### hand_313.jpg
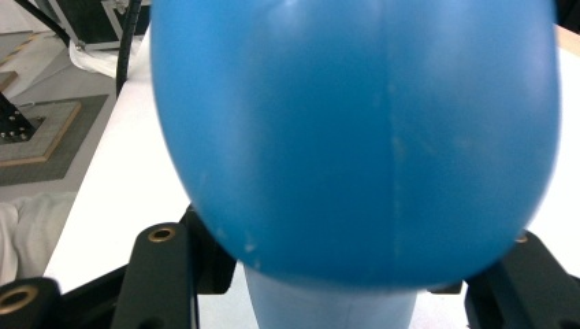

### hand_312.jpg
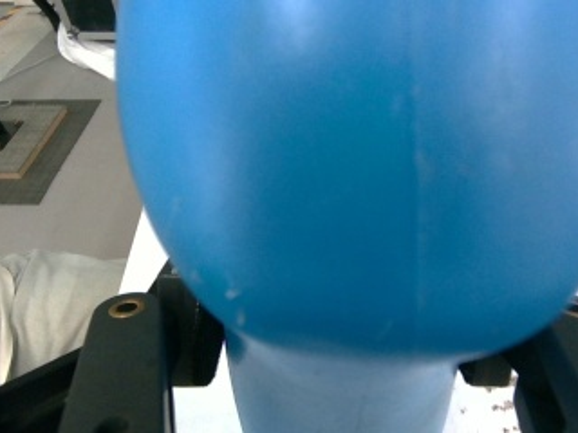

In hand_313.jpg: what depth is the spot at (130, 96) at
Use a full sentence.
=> In camera coordinates, the spot at (130, 96) has a depth of 12.7 in.
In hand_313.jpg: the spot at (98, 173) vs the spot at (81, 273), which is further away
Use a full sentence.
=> Comparing how far the spot at (98, 173) and the spot at (81, 273) are from the camera, the farther is the spot at (98, 173).
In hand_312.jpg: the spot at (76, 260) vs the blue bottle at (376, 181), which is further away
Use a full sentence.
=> Of the spot at (76, 260) and the blue bottle at (376, 181), the camera is farther from the spot at (76, 260).
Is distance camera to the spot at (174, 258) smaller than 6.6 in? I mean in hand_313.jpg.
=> yes
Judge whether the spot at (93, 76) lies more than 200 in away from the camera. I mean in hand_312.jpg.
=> no
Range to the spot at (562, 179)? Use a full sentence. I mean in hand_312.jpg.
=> The distance from the camera to the spot at (562, 179) comes out to 1.8 in.
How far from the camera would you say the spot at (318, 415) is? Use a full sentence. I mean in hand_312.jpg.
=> From the lens, the spot at (318, 415) is about 3.0 in away.
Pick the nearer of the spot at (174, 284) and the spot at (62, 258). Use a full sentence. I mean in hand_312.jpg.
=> Measured from the camera, the closer of the spot at (174, 284) and the spot at (62, 258) is the spot at (174, 284).
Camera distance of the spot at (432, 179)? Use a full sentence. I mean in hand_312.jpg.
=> The spot at (432, 179) is at a depth of 1.7 in.
